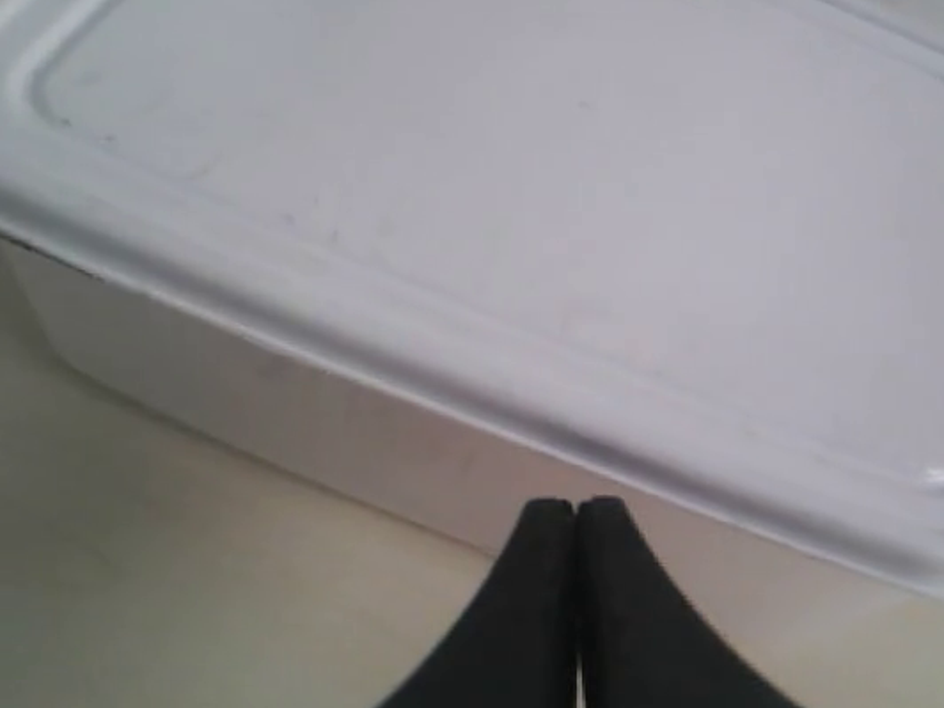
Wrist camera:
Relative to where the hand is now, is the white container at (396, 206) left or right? The answer is left.
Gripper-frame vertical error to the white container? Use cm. Moving 3.7 centimeters up aligns it.
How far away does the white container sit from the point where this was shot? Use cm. Approximately 15.8 centimeters.
